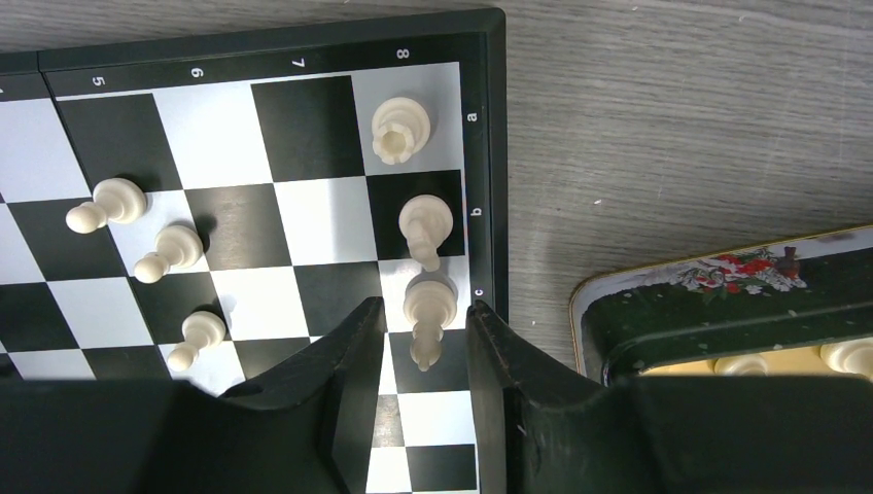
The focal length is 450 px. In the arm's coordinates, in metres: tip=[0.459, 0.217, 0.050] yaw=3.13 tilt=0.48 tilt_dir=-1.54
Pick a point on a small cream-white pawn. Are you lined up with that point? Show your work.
Small cream-white pawn: at (116, 206)
Going straight down, the gripper lands at: (422, 300)
Error right in the image: about -0.099 m
Error up in the image: about 0.033 m
Image right, in the arm's axes = (cos(yaw), sin(yaw)) = (cos(3.13), sin(3.13)) = (-1.000, 0.012)
Image up, in the arm's axes = (-sin(yaw), cos(yaw)) = (-0.012, -1.000)
Move = error right * image right + error up * image up = -0.099 * (-1.000, 0.012) + 0.033 * (-0.012, -1.000) = (0.099, -0.034) m
Goal = tip + move = (0.459, 0.217) + (0.099, -0.034) = (0.558, 0.183) m
Distance to move = sqrt(0.099^2 + (-0.034)^2) = 0.105 m
Lined up (within 0.02 m)? 0.105 >= 0.02, so no
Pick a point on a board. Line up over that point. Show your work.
Board: at (222, 118)
Going straight down, the gripper lands at: (422, 300)
Error right in the image: about -0.064 m
Error up in the image: about 0.059 m
Image right, in the arm's axes = (cos(yaw), sin(yaw)) = (cos(3.13), sin(3.13)) = (-1.000, 0.012)
Image up, in the arm's axes = (-sin(yaw), cos(yaw)) = (-0.012, -1.000)
Move = error right * image right + error up * image up = -0.064 * (-1.000, 0.012) + 0.059 * (-0.012, -1.000) = (0.063, -0.060) m
Goal = tip + move = (0.459, 0.217) + (0.063, -0.060) = (0.522, 0.157) m
Distance to move = sqrt(0.063^2 + (-0.060)^2) = 0.087 m
Lined up before moving (within 0.02 m)? 0.087 >= 0.02, so no
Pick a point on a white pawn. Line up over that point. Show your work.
White pawn: at (204, 329)
Going straight down, the gripper lands at: (422, 300)
Error right in the image: about -0.084 m
Error up in the image: about -0.017 m
Image right, in the arm's axes = (cos(yaw), sin(yaw)) = (cos(3.13), sin(3.13)) = (-1.000, 0.012)
Image up, in the arm's axes = (-sin(yaw), cos(yaw)) = (-0.012, -1.000)
Move = error right * image right + error up * image up = -0.084 * (-1.000, 0.012) + (-0.017) * (-0.012, -1.000) = (0.084, 0.016) m
Goal = tip + move = (0.459, 0.217) + (0.084, 0.016) = (0.543, 0.233) m
Distance to move = sqrt(0.084^2 + 0.016^2) = 0.086 m
Lined up before moving (within 0.02 m)? 0.086 >= 0.02, so no
